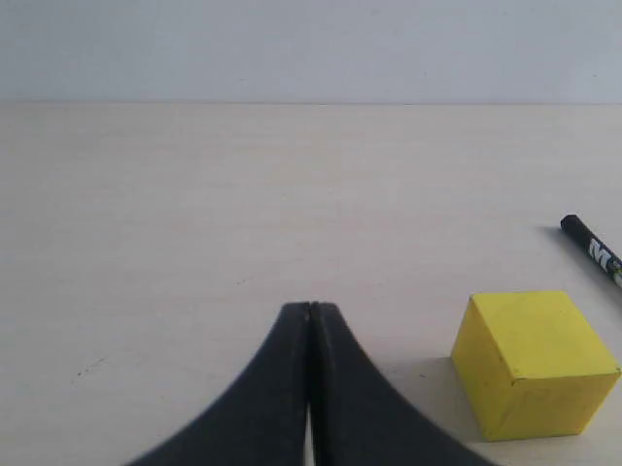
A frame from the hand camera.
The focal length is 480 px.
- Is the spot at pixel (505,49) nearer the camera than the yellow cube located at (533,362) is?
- No.
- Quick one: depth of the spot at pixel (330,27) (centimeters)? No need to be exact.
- It's roughly 59 centimeters from the lens.
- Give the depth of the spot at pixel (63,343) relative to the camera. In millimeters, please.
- I'd say 331 millimeters.
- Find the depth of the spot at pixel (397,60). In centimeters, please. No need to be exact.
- About 63 centimeters from the camera.
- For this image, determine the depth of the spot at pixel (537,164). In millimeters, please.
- The spot at pixel (537,164) sits about 550 millimeters away.
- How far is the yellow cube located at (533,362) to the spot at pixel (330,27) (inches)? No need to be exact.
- Around 18 inches, point to point.
